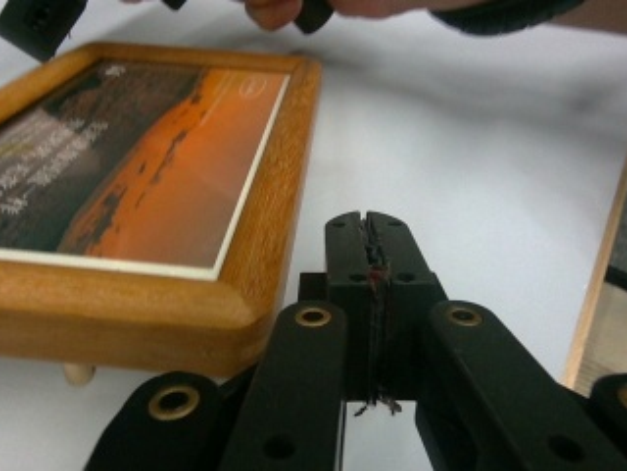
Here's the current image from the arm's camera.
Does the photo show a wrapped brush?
no
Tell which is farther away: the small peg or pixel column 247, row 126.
pixel column 247, row 126
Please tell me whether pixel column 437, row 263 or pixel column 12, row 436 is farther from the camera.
pixel column 437, row 263
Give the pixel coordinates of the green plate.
not in the image
